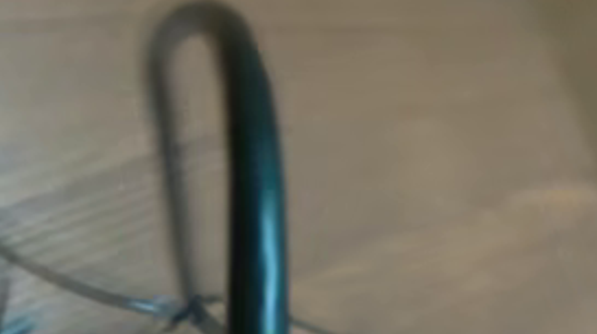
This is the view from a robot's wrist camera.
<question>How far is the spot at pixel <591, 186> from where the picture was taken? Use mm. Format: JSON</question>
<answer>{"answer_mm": 917}</answer>
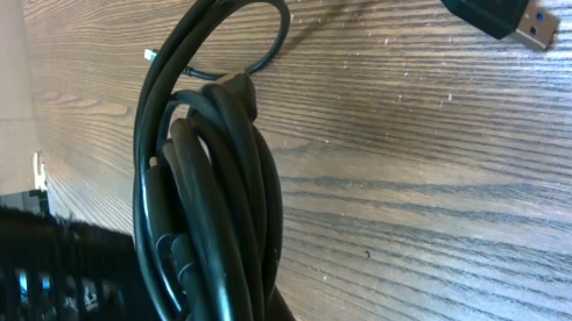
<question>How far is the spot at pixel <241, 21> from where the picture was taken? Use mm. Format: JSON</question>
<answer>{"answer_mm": 246}</answer>
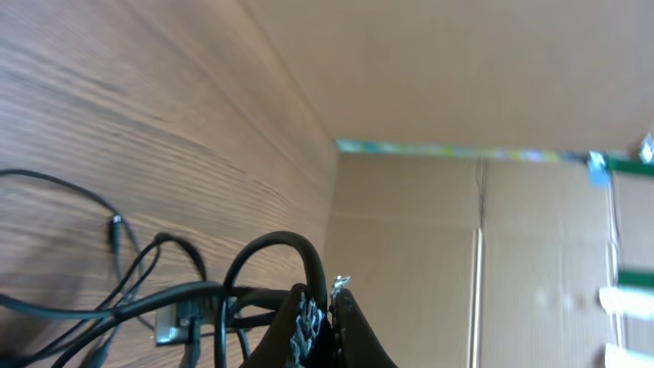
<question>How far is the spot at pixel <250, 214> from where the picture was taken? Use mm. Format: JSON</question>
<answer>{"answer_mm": 616}</answer>
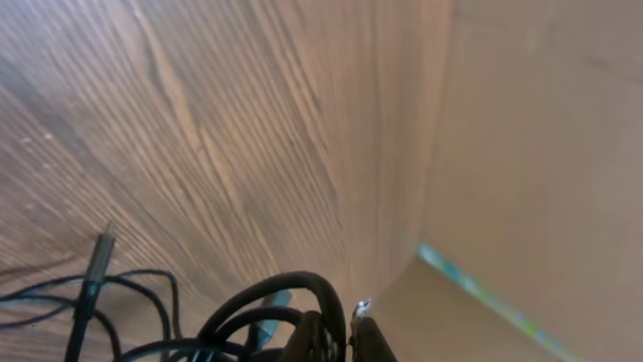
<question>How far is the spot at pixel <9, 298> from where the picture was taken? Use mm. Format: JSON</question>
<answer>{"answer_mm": 279}</answer>
